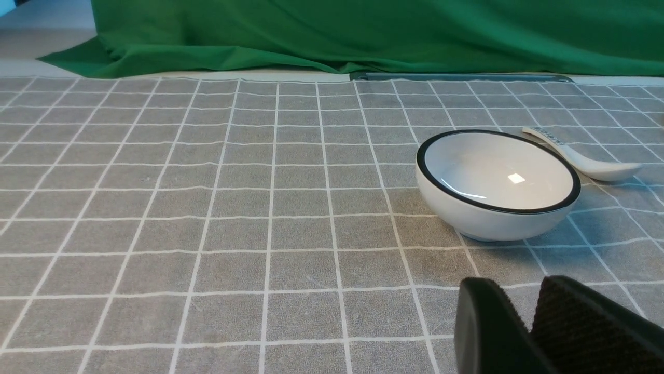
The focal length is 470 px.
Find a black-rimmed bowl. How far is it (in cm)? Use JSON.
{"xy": [496, 187], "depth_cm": 36.4}
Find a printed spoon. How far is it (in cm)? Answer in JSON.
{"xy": [595, 168], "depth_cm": 42.3}
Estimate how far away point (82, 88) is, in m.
0.559
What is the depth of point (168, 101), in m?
0.536
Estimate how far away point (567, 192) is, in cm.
32.3
